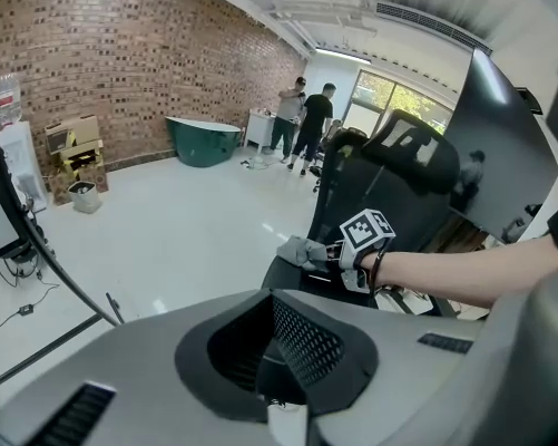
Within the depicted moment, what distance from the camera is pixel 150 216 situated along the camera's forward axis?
1.42 m

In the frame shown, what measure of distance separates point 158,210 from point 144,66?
5.607 ft

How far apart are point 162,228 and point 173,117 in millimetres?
1603

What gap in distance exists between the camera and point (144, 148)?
1.73 meters

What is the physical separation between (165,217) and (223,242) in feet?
2.12

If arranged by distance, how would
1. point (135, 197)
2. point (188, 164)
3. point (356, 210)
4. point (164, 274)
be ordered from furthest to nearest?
point (188, 164) > point (135, 197) > point (164, 274) > point (356, 210)

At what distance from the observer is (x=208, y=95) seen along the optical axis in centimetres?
202.4

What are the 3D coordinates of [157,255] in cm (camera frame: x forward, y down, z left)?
(117.1, 28.7, 96.0)

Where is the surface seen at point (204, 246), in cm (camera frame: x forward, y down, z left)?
(140.7, 22.1, 65.1)

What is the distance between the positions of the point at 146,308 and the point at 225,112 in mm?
2982

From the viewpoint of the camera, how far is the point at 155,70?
122.0 cm

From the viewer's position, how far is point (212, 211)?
1.77 meters

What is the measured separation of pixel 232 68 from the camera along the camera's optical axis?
6.585 ft

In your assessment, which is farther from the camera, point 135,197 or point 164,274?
point 135,197

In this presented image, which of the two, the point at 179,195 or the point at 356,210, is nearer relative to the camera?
the point at 356,210

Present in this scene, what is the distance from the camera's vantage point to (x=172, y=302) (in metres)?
0.96

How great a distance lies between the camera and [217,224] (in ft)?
5.42

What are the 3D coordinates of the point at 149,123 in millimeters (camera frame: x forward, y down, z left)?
(1590, -1232, 1672)

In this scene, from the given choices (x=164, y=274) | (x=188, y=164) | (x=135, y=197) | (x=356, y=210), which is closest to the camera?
(x=356, y=210)

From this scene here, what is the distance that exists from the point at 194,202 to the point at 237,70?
2.37m

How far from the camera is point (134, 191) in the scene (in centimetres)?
156.7

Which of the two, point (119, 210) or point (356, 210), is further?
point (119, 210)

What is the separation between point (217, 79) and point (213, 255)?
2.59m
